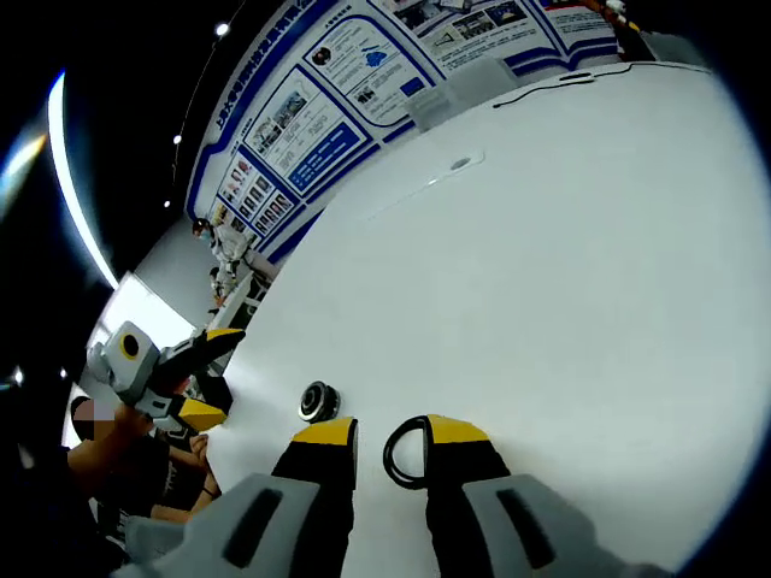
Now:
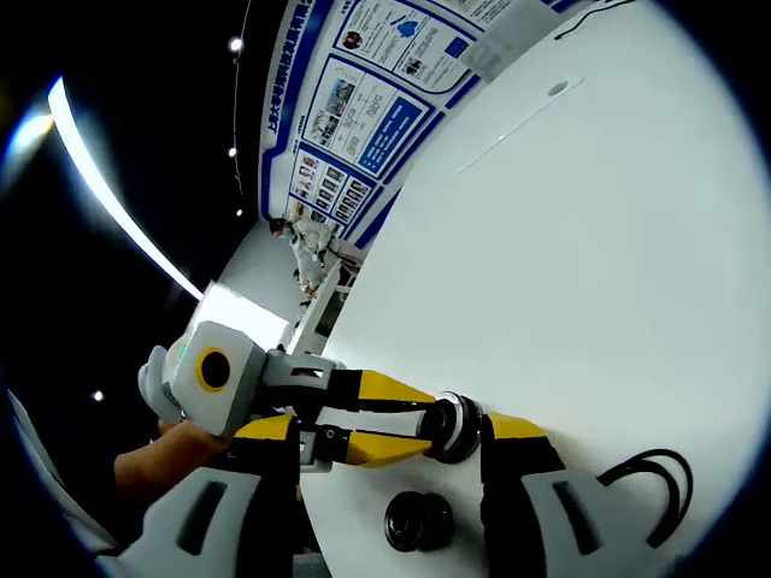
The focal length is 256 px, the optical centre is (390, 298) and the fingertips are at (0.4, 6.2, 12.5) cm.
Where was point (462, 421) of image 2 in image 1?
[324, 398]
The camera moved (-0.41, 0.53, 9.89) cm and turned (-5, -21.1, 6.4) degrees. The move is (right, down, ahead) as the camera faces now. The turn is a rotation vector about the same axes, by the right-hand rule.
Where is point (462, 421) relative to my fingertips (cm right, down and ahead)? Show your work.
Same point in image 1: (324, 398)
Lens distortion: large, but it mostly cancels out here
Corrected for the turn = (324, 398) rotated by (5, 21.1, -6.4) degrees = (430, 373)
Parallax in y = 373 - 421 = -48 px
Pixels from centre = 373 - 298 = 75 px
Depth = (focal length · move down - pixels from centre · move ahead) / parallax = (256 · 0.53 - 75 · 9.89) / (-48) = (135.68 - 741.75) / (-48) = -606.07 / (-48) = 12.6 cm
Right of the camera ≈ 4.0 cm
Down from the camera ≈ 6.8 cm
Offset = (right, down, depth) - fingertips = (4.0, 6.8, 12.6) - (0.4, 6.2, 12.5) = (3.6, 0.6, 0.1) cm
Between the fingers? maybe
